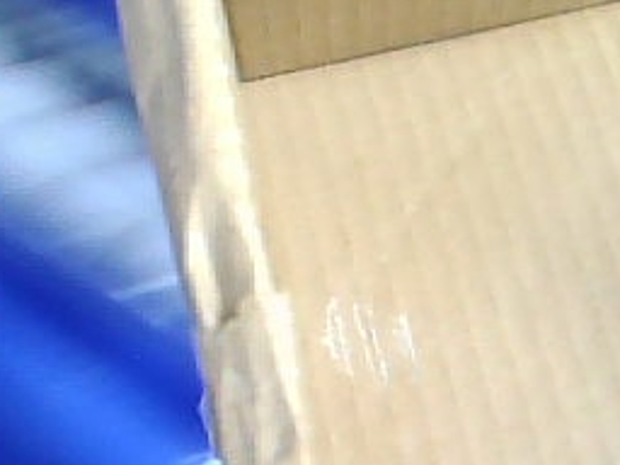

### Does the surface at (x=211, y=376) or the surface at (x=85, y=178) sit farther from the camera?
the surface at (x=85, y=178)

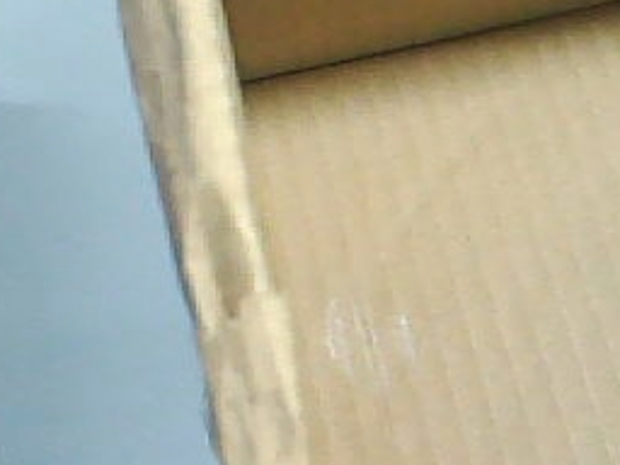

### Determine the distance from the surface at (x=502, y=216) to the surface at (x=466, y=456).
roughly 63 mm

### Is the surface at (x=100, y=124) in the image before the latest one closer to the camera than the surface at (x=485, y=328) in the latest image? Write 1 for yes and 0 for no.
0

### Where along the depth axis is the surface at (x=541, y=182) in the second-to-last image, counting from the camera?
roughly 313 mm

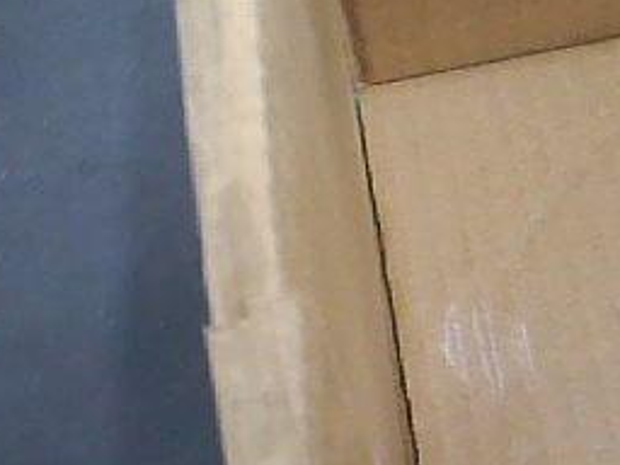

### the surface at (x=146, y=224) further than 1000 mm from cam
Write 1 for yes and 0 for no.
0

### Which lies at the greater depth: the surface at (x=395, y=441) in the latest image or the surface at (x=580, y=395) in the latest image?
the surface at (x=580, y=395) in the latest image

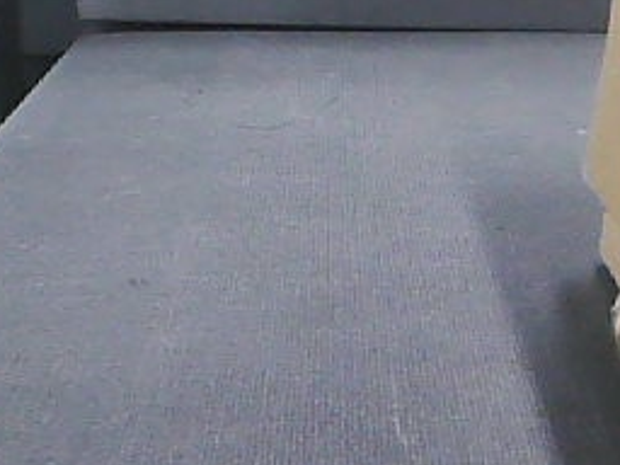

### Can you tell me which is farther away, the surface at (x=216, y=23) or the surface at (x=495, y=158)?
the surface at (x=216, y=23)

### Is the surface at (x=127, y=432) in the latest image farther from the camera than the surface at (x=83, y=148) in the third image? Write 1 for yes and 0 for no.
0

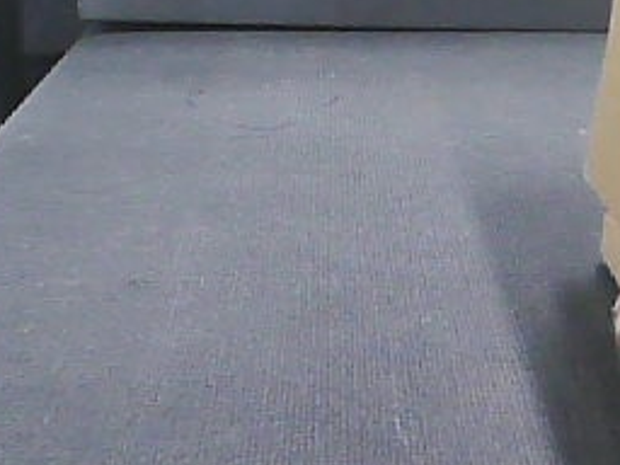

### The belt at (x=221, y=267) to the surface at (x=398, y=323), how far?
roughly 96 mm

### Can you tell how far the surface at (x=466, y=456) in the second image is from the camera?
roughly 300 mm

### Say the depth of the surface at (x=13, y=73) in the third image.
roughly 653 mm

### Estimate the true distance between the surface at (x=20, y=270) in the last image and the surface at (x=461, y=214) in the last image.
roughly 227 mm

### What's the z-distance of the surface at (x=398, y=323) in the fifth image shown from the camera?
roughly 508 mm

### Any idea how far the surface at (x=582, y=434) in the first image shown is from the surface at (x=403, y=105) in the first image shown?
roughly 99 mm

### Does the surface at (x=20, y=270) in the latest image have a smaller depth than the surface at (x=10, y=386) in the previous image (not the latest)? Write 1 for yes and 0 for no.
0

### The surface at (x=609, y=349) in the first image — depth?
roughly 294 mm

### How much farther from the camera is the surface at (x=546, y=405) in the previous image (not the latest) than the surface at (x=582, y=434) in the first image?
162 mm

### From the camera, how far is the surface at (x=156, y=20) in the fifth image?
roughly 965 mm

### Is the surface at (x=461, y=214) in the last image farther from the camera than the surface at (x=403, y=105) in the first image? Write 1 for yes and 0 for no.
1

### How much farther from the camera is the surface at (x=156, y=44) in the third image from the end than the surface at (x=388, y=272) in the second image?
328 mm

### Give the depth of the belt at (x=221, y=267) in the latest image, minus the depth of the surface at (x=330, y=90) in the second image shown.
239 mm

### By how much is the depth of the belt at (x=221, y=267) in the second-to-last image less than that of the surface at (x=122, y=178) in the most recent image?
107 mm

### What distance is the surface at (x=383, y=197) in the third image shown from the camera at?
roughly 327 mm

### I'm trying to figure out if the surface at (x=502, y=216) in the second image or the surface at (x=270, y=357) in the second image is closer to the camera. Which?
the surface at (x=270, y=357) in the second image

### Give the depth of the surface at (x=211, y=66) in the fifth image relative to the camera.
roughly 868 mm

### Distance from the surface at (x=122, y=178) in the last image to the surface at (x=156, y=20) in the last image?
roughly 333 mm

